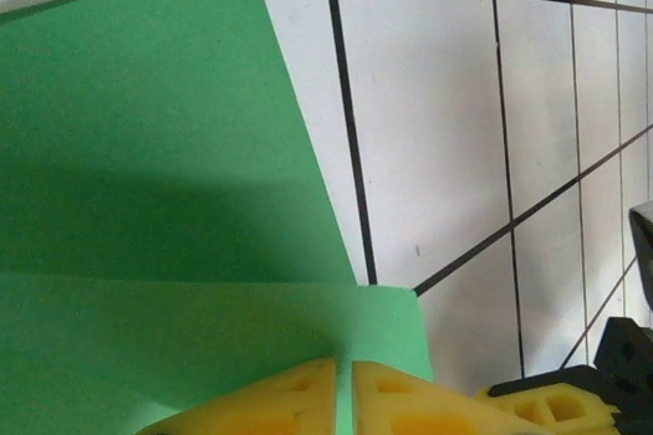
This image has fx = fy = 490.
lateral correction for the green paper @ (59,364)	left
